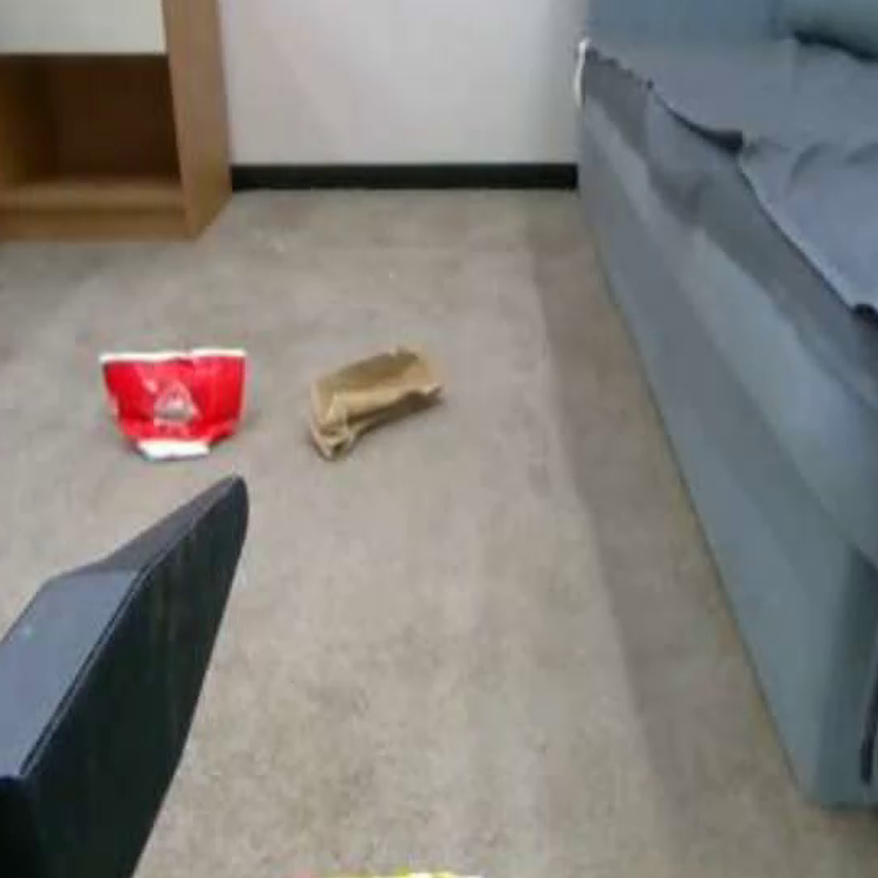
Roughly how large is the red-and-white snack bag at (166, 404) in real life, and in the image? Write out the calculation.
True size ≈ 15.6 cm
Opposite edges: (110, 407), (246, 401)
Size in pixels = √((246 − 110)² + (407 − 401)²) = 136 px
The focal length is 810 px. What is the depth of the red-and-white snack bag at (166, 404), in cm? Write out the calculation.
Depth = focal length × true size ÷ size in pixels = 810 × 15.6 ÷ 136 = 92.9 cm
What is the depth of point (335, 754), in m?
0.62
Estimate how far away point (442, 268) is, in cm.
149.2
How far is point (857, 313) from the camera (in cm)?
48.4
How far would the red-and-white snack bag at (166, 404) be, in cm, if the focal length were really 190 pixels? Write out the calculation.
Depth = focal length × true size ÷ size in pixels = 190 × 15.6 ÷ 136 = 21.8 cm
